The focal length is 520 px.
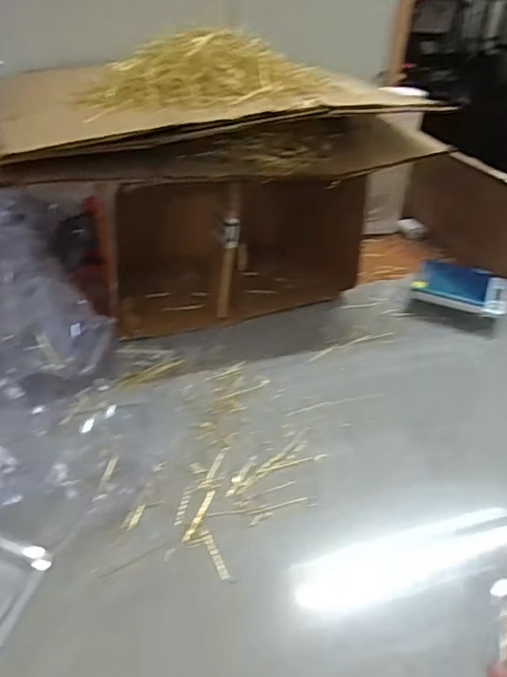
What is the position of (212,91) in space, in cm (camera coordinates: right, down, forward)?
(-4.6, -27.7, 58.5)

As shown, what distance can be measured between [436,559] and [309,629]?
12.3 cm

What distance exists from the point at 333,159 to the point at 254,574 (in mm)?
488

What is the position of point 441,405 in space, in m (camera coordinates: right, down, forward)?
(0.214, 0.076, 0.592)

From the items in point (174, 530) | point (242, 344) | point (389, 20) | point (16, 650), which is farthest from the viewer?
point (389, 20)

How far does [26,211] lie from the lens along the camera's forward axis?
0.770 m

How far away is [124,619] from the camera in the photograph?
37.8 cm

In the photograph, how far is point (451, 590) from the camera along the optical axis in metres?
0.401

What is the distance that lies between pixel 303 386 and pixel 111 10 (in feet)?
2.186

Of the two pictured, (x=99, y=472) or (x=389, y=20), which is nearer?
(x=99, y=472)

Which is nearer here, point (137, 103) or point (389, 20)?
point (137, 103)

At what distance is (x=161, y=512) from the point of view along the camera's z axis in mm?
459

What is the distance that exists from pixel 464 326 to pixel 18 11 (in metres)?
0.787

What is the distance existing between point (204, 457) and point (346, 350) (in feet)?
0.846

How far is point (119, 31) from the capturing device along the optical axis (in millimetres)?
834

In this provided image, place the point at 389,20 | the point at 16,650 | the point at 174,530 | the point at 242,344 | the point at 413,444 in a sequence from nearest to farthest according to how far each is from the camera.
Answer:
1. the point at 16,650
2. the point at 174,530
3. the point at 413,444
4. the point at 242,344
5. the point at 389,20

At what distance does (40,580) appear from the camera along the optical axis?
38.8 centimetres

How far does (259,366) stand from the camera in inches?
24.87

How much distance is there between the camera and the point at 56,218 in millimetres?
816

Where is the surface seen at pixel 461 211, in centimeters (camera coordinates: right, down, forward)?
(37.9, -23.2, 95.2)

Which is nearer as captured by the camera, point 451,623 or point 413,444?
point 451,623

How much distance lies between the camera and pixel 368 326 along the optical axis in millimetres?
735

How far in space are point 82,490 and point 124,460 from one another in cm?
5.1
